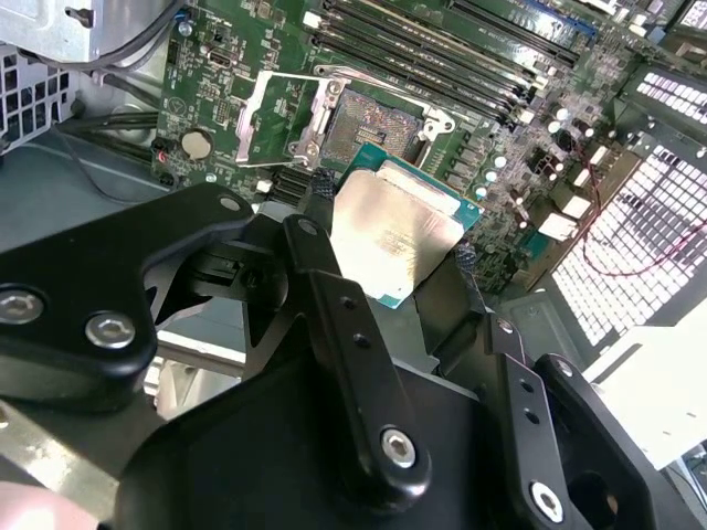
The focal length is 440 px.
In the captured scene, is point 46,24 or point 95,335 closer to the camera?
point 95,335

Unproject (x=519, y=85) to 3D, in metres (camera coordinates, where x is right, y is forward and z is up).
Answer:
(0.109, 0.282, 0.115)

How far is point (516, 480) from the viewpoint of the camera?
6.8cm

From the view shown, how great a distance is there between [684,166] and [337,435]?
27.7 centimetres

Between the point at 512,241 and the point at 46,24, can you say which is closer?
the point at 46,24

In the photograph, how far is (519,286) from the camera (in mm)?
353

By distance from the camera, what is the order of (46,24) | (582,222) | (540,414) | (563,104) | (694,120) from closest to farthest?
1. (540,414)
2. (46,24)
3. (694,120)
4. (563,104)
5. (582,222)

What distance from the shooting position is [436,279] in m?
0.15

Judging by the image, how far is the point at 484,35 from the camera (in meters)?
0.27

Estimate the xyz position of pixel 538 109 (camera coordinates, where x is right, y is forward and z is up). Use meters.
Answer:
(0.125, 0.291, 0.102)

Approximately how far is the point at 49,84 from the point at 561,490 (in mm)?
342

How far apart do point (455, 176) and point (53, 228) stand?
0.26 meters

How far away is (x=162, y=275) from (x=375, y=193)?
74mm

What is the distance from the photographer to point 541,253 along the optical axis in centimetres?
34.6

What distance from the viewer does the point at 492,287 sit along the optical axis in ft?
1.26

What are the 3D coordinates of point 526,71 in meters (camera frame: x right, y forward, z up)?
(0.112, 0.278, 0.123)

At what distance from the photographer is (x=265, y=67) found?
28.5cm

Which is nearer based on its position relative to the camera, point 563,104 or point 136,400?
point 136,400

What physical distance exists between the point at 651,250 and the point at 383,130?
0.18 metres

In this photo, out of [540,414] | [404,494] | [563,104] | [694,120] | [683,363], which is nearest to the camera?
[404,494]

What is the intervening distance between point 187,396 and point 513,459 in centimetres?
39.5

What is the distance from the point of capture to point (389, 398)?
0.07 m

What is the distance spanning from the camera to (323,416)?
0.231ft
